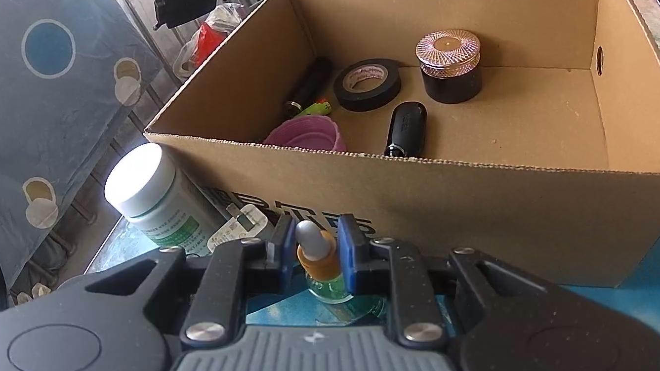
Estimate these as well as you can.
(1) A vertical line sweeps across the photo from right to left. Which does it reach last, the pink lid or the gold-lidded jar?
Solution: The pink lid
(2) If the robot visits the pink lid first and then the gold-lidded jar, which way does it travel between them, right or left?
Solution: Right
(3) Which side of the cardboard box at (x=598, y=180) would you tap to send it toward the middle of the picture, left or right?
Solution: Right
